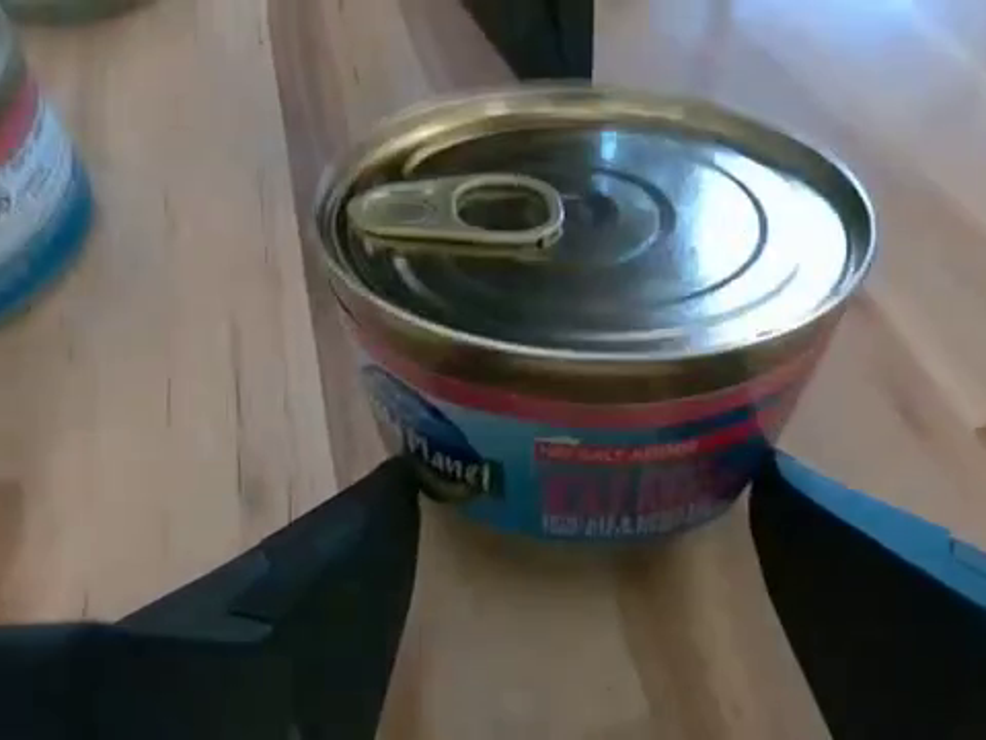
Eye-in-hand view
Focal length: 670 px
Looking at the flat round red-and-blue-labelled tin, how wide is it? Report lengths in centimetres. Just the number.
6.9
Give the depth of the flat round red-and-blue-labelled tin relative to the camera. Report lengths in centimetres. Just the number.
9.1
